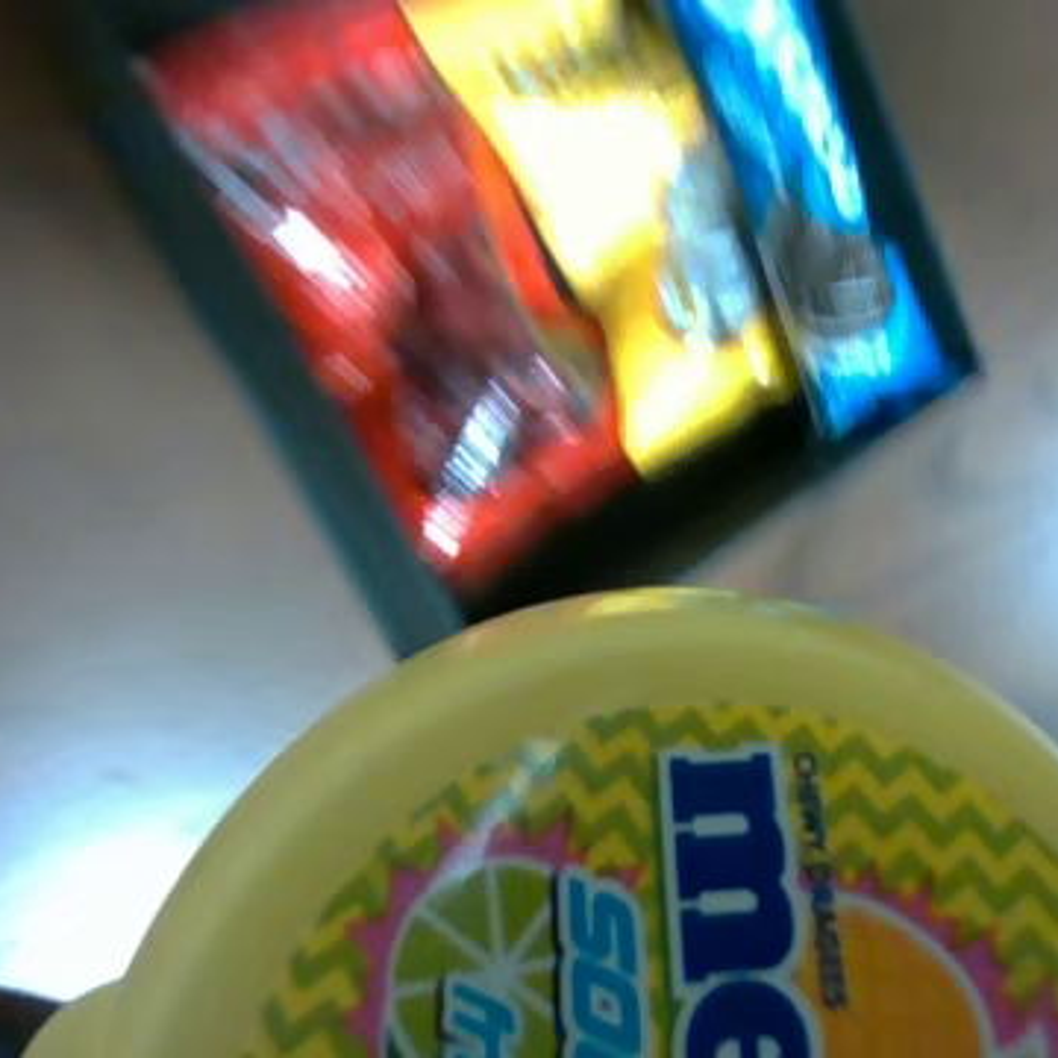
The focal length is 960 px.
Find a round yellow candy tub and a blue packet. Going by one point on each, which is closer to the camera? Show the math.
Round yellow candy tub: pixel (680, 827), depth ≈ 6.9 cm
Blue packet: pixel (868, 351), depth ≈ 28.0 cm
Depths: 6.9 < 28.0
Closer to the camera: round yellow candy tub
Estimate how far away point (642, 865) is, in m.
0.068
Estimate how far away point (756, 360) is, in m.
0.300
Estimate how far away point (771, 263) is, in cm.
28.5
